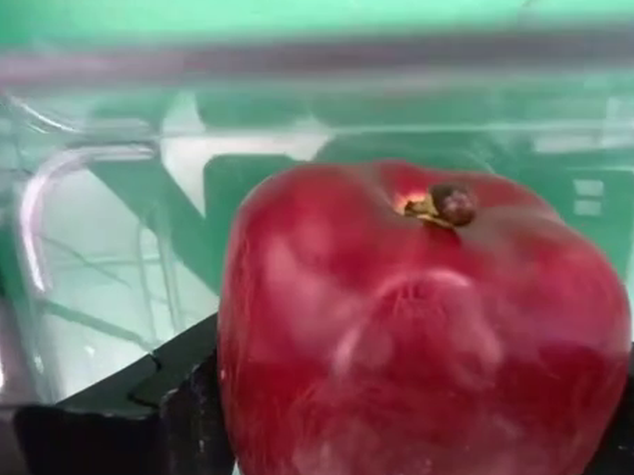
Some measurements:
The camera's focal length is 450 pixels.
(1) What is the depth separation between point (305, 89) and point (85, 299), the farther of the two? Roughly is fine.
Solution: ~24 mm
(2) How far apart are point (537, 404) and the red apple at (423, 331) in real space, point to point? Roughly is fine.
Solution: ~20 mm
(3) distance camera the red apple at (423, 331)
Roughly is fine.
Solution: ~59 mm
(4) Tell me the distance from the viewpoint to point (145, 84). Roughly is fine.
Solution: ~115 mm
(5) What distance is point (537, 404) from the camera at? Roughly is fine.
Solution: ~61 mm
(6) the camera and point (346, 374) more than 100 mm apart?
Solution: no
